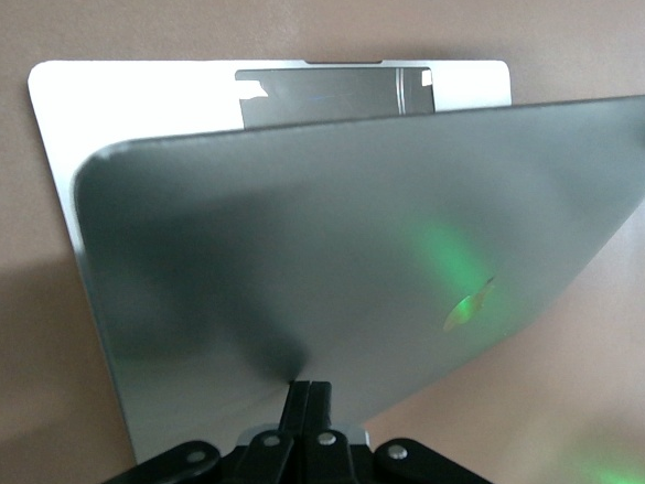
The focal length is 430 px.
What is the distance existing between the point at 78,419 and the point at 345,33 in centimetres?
24.2

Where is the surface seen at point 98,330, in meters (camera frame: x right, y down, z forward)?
(-0.098, 0.039, 0.189)

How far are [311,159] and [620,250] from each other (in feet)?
1.45

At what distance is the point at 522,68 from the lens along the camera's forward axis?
34.1cm

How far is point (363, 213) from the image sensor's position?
18.6cm

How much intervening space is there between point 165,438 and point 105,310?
0.08 metres

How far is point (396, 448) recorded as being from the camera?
108 mm

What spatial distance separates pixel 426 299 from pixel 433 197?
6.4 cm

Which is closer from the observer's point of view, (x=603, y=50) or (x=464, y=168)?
(x=464, y=168)

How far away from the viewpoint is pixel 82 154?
18.0 centimetres

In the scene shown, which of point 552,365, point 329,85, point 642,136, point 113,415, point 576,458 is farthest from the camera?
point 576,458

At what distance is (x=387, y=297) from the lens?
0.22 m

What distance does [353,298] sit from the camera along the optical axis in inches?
8.05

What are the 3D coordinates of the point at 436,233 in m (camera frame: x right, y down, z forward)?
(0.059, -0.005, 0.220)

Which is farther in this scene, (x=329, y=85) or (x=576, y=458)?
(x=576, y=458)

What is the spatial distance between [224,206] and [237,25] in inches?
4.57

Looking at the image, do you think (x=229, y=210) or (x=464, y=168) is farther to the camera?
(x=464, y=168)

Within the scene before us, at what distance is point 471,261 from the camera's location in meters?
0.25

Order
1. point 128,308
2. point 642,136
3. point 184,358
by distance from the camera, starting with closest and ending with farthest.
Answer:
point 128,308
point 184,358
point 642,136

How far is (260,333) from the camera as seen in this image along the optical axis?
0.18 m

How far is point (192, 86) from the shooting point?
201mm

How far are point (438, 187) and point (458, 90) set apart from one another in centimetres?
12.2

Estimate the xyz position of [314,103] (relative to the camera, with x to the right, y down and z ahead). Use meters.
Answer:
(-0.004, -0.076, 0.236)
